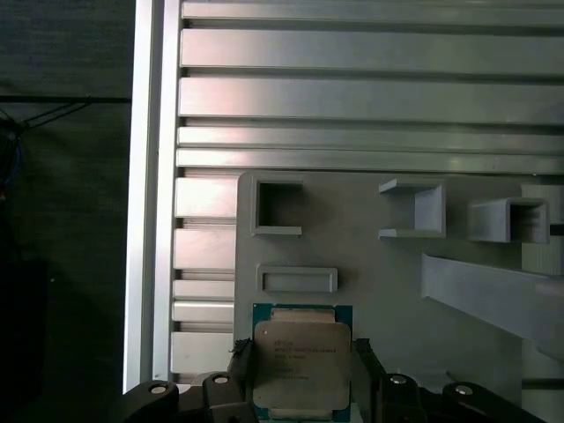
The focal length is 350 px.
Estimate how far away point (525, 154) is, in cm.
27.4
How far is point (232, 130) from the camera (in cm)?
27.5
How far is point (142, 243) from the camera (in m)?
0.27
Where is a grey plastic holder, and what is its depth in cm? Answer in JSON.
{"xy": [515, 219], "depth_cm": 24.3}
